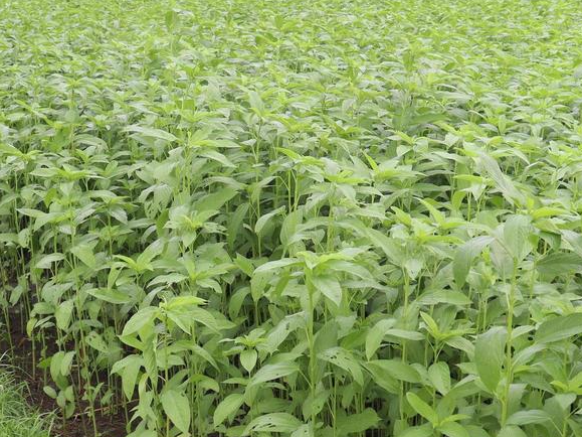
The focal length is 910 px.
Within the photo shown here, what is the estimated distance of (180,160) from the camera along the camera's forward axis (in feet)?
9.68

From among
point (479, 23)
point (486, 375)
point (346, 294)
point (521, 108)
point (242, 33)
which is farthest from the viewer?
point (479, 23)

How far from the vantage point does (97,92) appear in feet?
14.1

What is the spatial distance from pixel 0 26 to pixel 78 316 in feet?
17.8

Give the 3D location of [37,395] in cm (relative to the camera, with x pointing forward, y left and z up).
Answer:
(393, 113, -78)

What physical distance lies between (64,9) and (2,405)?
26.1ft

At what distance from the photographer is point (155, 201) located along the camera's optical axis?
118 inches

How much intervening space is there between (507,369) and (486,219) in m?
0.61

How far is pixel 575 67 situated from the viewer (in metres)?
4.80

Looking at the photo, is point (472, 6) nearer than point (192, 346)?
No

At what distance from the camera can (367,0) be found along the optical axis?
11.9 metres

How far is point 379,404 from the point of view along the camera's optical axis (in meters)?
2.66

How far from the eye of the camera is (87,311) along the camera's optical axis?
3.63m

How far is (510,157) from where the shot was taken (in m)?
2.92

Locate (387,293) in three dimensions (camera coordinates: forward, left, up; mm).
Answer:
(2287, -236, -188)

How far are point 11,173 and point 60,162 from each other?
367 mm

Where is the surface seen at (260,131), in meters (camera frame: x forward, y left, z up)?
(3.24, 0.11, 0.30)

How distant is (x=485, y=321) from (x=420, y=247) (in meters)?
0.24

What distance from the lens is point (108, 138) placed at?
4.16 meters

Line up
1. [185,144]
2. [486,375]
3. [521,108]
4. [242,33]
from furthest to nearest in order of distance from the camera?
[242,33] > [521,108] > [185,144] > [486,375]

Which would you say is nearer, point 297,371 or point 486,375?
point 486,375

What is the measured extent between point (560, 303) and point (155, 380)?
1.11 m

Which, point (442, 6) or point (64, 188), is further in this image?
point (442, 6)
